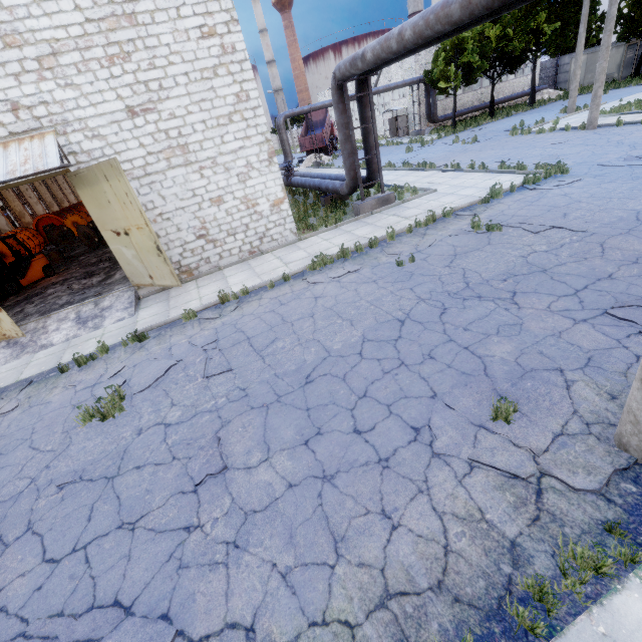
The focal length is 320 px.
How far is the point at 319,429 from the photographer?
15.7 ft

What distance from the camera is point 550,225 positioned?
8719 millimetres

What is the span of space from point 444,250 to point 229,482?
7848mm

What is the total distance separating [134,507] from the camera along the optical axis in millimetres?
4398

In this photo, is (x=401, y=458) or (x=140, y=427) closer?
(x=401, y=458)

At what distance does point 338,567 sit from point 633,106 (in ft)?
102

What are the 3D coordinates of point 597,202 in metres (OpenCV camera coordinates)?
(8.06, -3.47, 9.37)

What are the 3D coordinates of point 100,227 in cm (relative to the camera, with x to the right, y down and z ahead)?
(-718, -306, 1047)

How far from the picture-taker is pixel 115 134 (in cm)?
983

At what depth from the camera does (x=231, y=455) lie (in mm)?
4750

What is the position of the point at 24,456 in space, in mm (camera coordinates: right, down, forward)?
(-5364, 2460, 5809)

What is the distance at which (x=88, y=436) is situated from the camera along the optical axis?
576 cm

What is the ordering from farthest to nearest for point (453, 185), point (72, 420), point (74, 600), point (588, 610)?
point (453, 185) → point (72, 420) → point (74, 600) → point (588, 610)

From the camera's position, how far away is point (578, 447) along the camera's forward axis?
3.69m

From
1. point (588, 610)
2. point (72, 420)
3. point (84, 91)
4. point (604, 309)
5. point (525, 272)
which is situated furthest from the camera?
point (84, 91)

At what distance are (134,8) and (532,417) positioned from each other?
1354cm

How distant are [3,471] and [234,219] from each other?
373 inches

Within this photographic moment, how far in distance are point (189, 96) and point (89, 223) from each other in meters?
14.3

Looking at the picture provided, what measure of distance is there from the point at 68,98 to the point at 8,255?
1586 cm

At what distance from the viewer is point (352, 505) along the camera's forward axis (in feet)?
12.3

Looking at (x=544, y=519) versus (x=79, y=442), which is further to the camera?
(x=79, y=442)

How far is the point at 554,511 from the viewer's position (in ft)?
10.6

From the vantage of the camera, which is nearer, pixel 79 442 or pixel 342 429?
pixel 342 429
